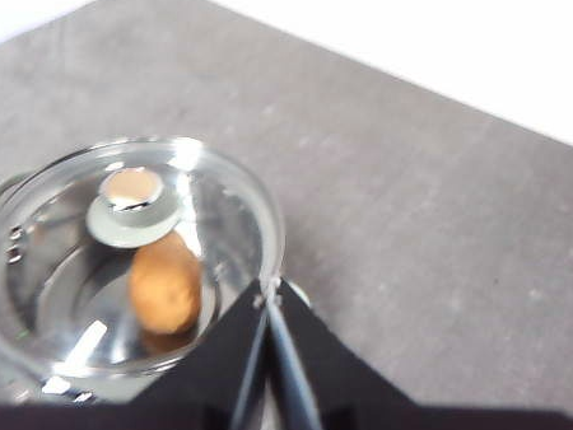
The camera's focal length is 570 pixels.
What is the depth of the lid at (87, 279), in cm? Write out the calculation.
Physical size ≈ 23.2 cm
Edge pixels: (11, 346), (229, 158)
Size in the image = sqrt((229 - 11)^2 + (346 - 158)^2) = 288 px
Distance from the camera = focal length * physical size / size in the image = 570 * 23.2 / 288 = 45.9 cm
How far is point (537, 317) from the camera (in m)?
0.58
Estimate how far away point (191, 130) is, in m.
0.78
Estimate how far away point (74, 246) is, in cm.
54.0
